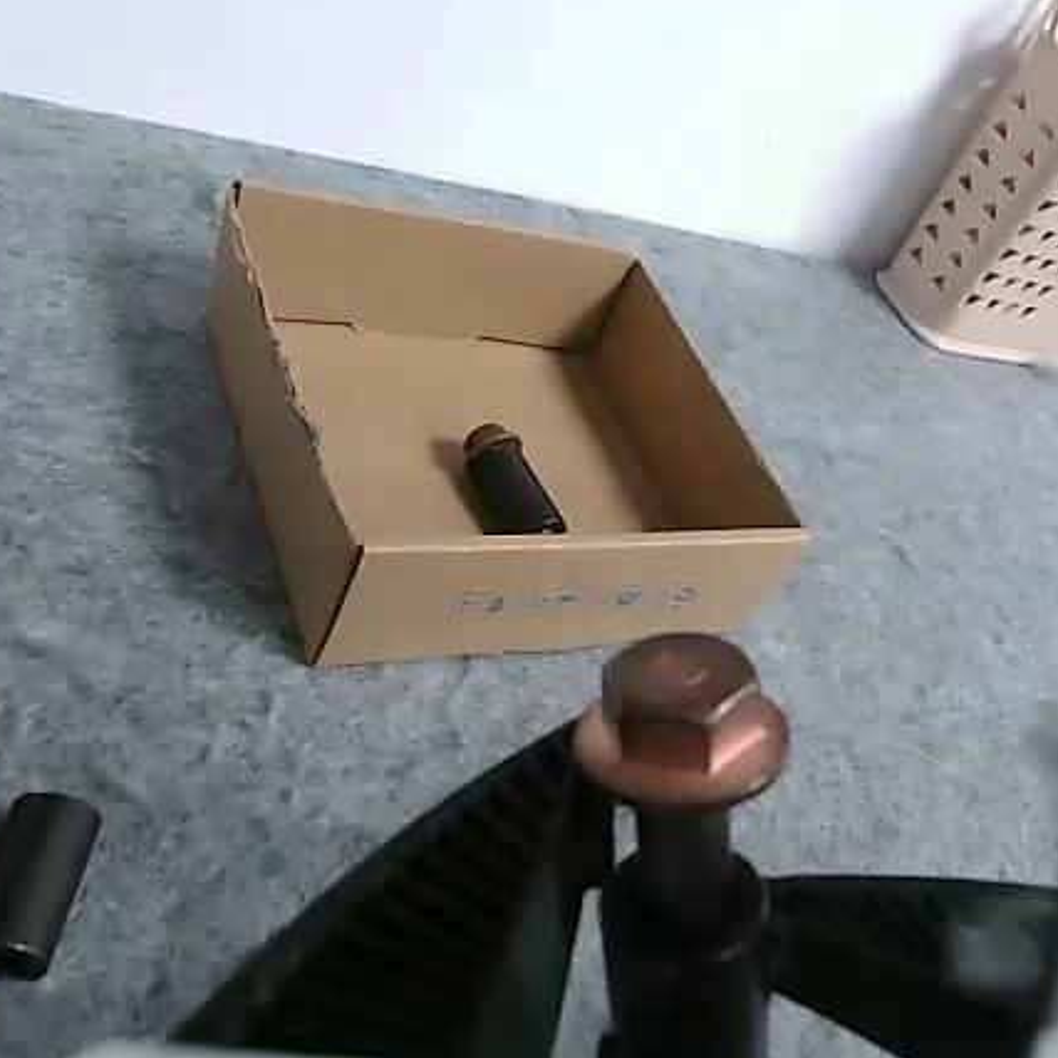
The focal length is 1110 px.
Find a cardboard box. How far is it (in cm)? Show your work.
Pixel: (375, 330)
Edges: (238, 427), (720, 394)
Size in pixels = √((720 − 238)² + (427 − 394)²) = 483 px
Actual size ≈ 16.1 cm
Depth = focal length × actual size ÷ size in pixels = 1110 × 16.1 ÷ 483 = 37.0 cm
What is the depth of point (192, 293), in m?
0.377
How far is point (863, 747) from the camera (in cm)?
37.3
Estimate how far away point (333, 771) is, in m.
0.279
